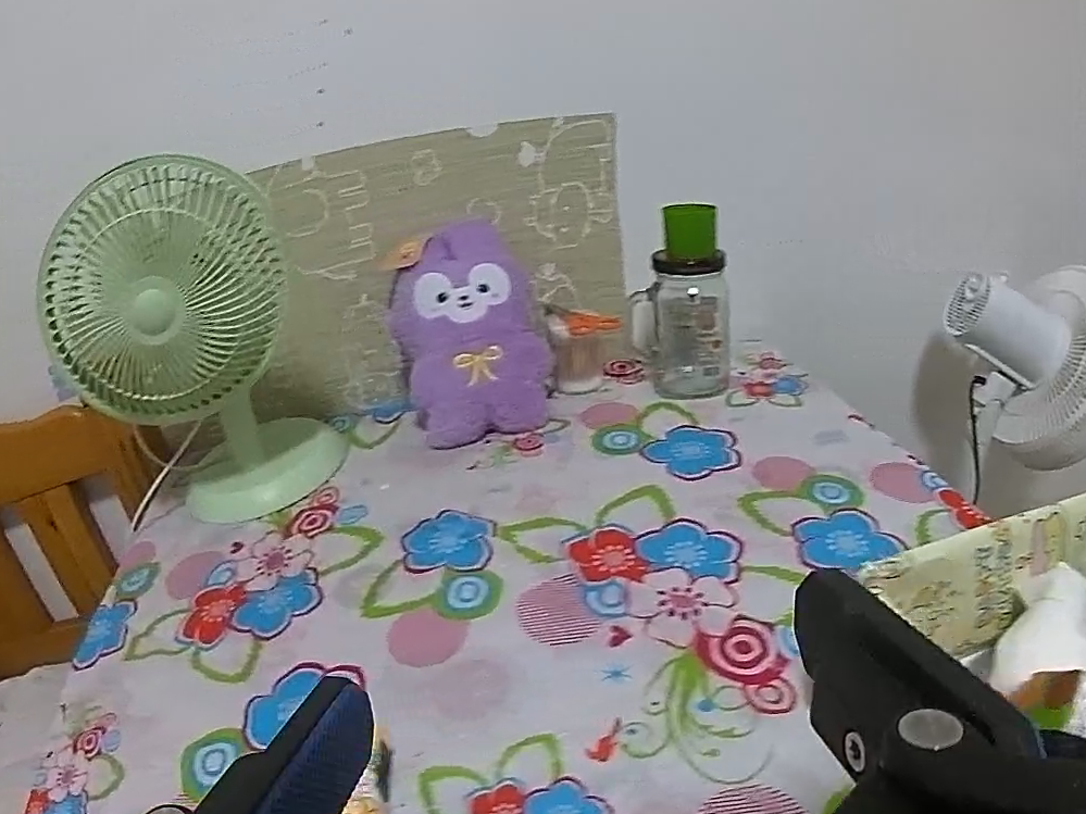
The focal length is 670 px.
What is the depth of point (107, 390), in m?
0.40
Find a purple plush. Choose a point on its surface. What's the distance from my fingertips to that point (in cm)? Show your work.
Where the fingertips would meet: at (639, 669), depth: about 13.1 cm
Purple plush: at (460, 321), depth: about 58.8 cm
Ahead = object depth - fingertip depth = 58.8 - 13.1 = 45.7 cm
Right of the fingertips: about -16.6 cm
Down from the fingertips: about -19.4 cm
Straight-line distance = sqrt(ahead^2 + right^2 + down^2) = sqrt(45.7^2 + (-16.6)^2 + (-19.4)^2) = 52.3 cm
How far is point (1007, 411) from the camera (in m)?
0.80
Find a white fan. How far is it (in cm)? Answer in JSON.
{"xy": [1064, 340], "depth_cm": 72.7}
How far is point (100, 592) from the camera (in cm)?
64.5
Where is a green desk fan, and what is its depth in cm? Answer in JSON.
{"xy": [164, 282], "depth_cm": 37.2}
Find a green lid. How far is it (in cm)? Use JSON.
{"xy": [689, 227], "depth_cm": 58.9}
